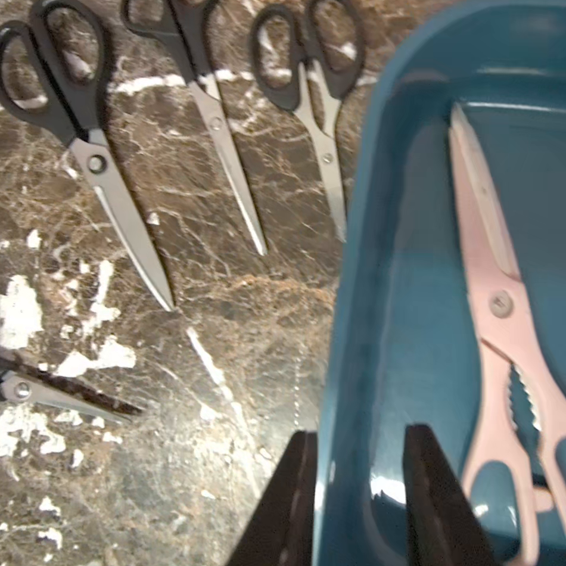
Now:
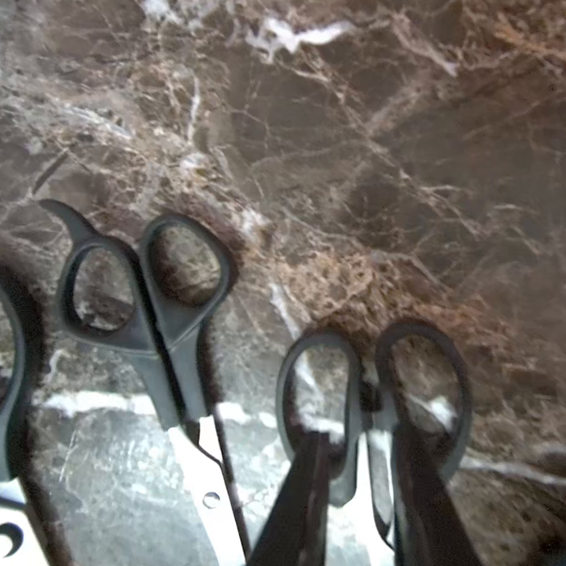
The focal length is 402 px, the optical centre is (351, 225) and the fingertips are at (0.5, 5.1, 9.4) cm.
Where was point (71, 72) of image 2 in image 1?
out of view
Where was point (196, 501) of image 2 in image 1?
[207, 126]
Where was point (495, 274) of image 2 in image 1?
out of view
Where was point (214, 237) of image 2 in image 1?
out of view
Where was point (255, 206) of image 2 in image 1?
out of view
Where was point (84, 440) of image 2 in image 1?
[140, 108]
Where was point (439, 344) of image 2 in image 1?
[343, 8]
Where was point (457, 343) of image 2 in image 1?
[354, 5]
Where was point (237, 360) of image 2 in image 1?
[225, 43]
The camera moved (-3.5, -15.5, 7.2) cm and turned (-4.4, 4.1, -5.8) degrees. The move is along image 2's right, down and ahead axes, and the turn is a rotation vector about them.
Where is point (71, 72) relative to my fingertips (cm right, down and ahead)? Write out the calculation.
Same point in image 1: out of view, so can't triangulate
Estimated depth ≈ 12.9 cm
Right of the camera ≈ -9.0 cm
Down from the camera ≈ -4.6 cm
From the fingertips = (right, down, depth) - fingertips = (-9.0, -4.6, 12.9) - (0.5, 5.1, 9.4) = (-9.5, -9.7, 3.5) cm
Between the fingers? no
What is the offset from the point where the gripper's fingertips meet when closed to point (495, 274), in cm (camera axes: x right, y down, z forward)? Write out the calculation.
Same point in image 1: out of view, so can't triangulate
Estimated depth ≈ 12.5 cm
Right of the camera = (x - centre x) × depth / focal length = (495 - 351) × 12.5 / 402 = 4.5 cm
Down from the camera = (y - centre y) × depth / focal length = (274 - 225) × 12.5 / 402 = 1.5 cm
From the fingertips = (right, down, depth) - fingertips = (4.5, 1.5, 12.5) - (0.5, 5.1, 9.4) = (4.0, -3.6, 3.1) cm
Between the fingers? no
